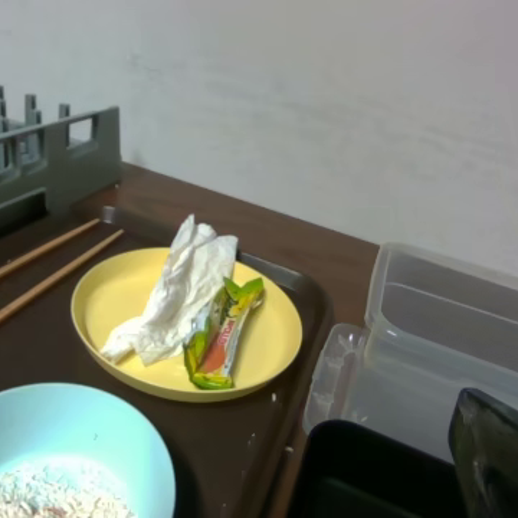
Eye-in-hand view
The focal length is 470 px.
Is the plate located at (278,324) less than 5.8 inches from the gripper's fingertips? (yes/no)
No

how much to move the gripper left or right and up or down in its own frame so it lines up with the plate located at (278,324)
2.0 inches to the right, 5.6 inches down

